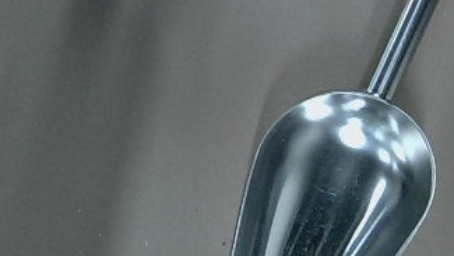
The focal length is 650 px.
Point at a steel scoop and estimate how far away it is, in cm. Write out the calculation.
Location: (335, 210)
Edges: (312, 97), (434, 181)
Apparent span = √((434 − 312)² + (181 − 97)²) = 148 px
True span ≈ 7.9 cm
Distance = focal length × true span ÷ apparent span = 650 × 7.9 ÷ 148 = 34.7 cm
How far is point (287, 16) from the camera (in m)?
0.385
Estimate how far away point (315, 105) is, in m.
0.344
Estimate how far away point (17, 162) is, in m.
0.376
